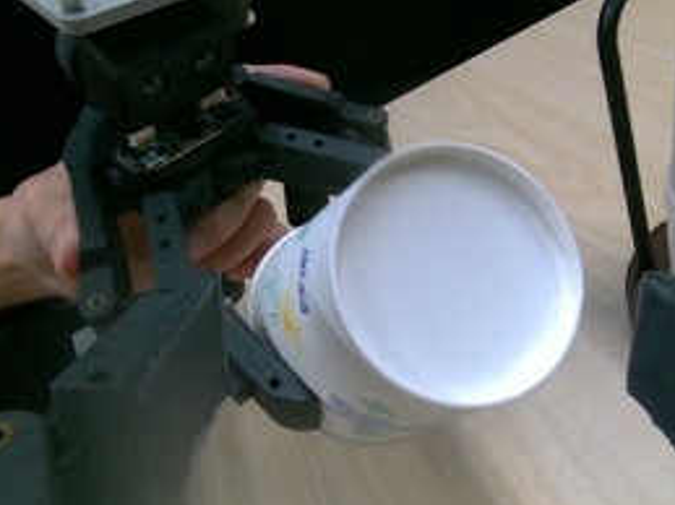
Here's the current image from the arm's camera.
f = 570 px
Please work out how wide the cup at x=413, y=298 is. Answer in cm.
about 4.9 centimeters
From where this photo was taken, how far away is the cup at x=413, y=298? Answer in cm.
about 10.9 centimeters
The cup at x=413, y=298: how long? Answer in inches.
about 2.7 inches
